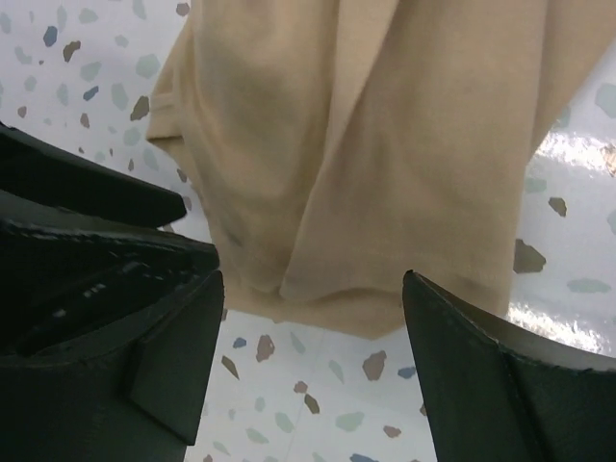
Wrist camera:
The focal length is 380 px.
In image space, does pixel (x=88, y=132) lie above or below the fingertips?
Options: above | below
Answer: above
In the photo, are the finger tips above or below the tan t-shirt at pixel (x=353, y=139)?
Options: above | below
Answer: below
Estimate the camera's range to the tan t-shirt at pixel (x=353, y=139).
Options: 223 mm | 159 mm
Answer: 159 mm
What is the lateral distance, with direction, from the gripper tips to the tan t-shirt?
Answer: 17 mm right.
